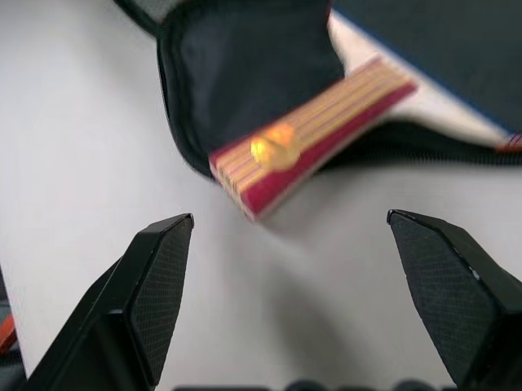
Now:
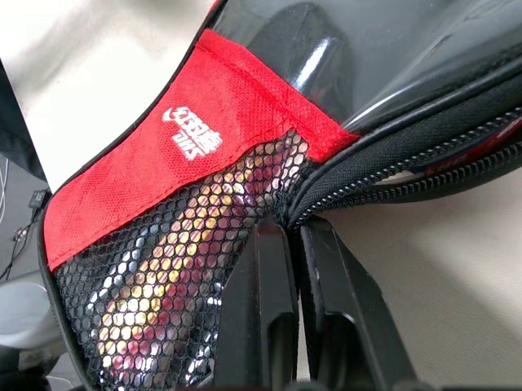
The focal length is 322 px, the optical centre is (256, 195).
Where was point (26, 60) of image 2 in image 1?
out of view
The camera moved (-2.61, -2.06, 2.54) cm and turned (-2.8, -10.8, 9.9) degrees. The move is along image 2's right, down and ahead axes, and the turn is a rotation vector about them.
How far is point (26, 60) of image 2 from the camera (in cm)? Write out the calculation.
In image 1: out of view, so can't triangulate
Depth by eye ≈ 28.2 cm
